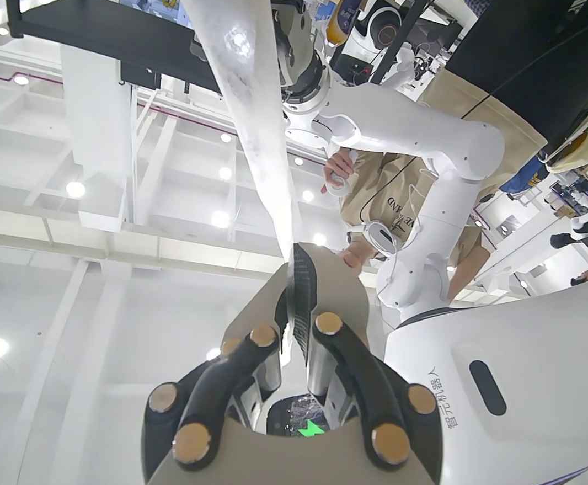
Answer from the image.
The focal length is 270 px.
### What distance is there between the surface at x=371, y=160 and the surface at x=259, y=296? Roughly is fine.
around 34 inches

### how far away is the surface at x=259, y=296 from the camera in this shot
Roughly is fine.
around 4 inches

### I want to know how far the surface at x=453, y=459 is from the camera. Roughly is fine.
around 12 inches

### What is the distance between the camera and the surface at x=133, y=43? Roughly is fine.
around 24 inches

